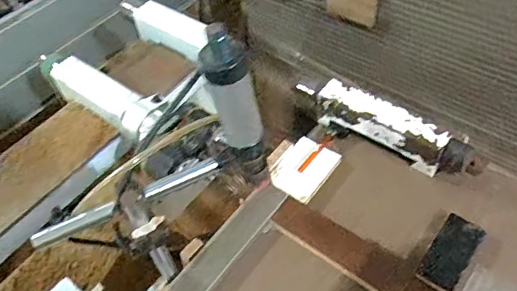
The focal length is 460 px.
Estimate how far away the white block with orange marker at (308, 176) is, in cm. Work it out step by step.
Edge pixels: (326, 147), (288, 195)
Real size parallel to the image plane ≈ 9.1 cm
Size in the image = √((326 − 288)² + (195 − 147)²) = 61 px
Distance = focal length × real size / size in the image = 460 × 9.1 / 61 = 68.6 cm
